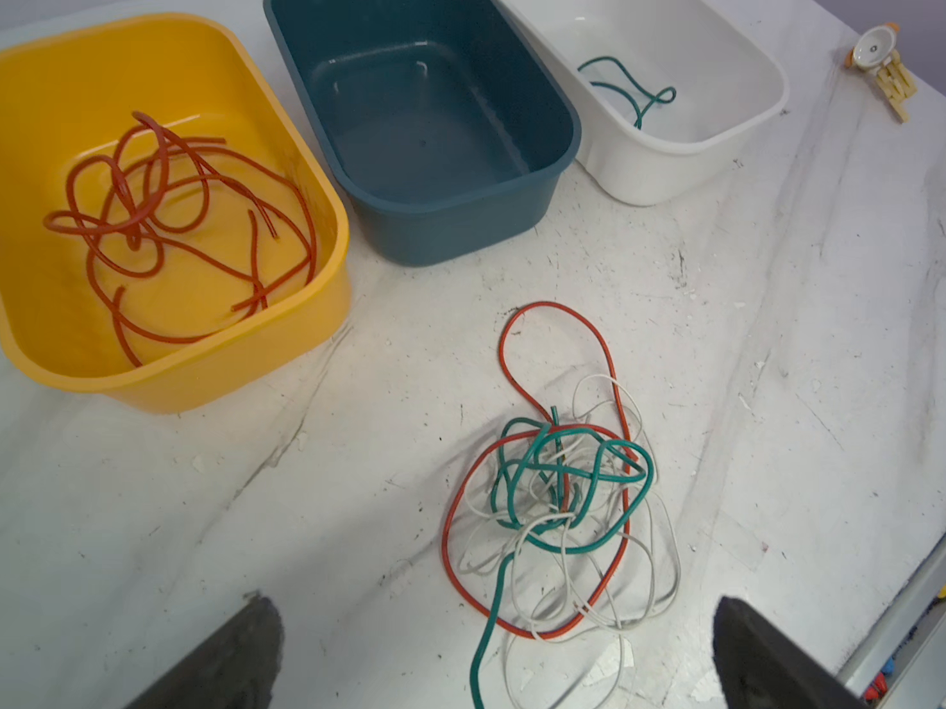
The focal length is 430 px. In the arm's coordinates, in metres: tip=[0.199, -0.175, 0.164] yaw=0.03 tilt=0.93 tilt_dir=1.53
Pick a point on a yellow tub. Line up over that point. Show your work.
Yellow tub: at (40, 105)
Where the gripper would land: (472, 617)
Offset right in the image ≈ -0.288 m
Offset up in the image ≈ 0.280 m
Image right, in the arm's axes = (cos(yaw), sin(yaw)) = (cos(0.03), sin(0.03)) = (1.000, 0.030)
Image up, in the arm's axes = (-sin(yaw), cos(yaw)) = (-0.030, 1.000)
Move = offset right * image right + offset up * image up = -0.288 * (1.000, 0.030) + 0.280 * (-0.030, 1.000) = (-0.296, 0.271) m
Target = tip + move = (0.199, -0.175) + (-0.296, 0.271) = (-0.097, 0.096) m
Distance to move = sqrt((-0.296)^2 + 0.271^2) = 0.401 m
Already lined up (within 0.02 m)? 0.401 >= 0.02, so no
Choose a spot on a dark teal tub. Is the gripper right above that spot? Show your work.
Dark teal tub: at (446, 124)
Where the gripper would land: (472, 617)
Offset right in the image ≈ -0.030 m
Offset up in the image ≈ 0.345 m
Image right, in the arm's axes = (cos(yaw), sin(yaw)) = (cos(0.03), sin(0.03)) = (1.000, 0.030)
Image up, in the arm's axes = (-sin(yaw), cos(yaw)) = (-0.030, 1.000)
Move = offset right * image right + offset up * image up = -0.030 * (1.000, 0.030) + 0.345 * (-0.030, 1.000) = (-0.040, 0.344) m
Target = tip + move = (0.199, -0.175) + (-0.040, 0.344) = (0.159, 0.169) m
Distance to move = sqrt((-0.040)^2 + 0.344^2) = 0.346 m
Lined up (within 0.02 m)? 0.346 >= 0.02, so no
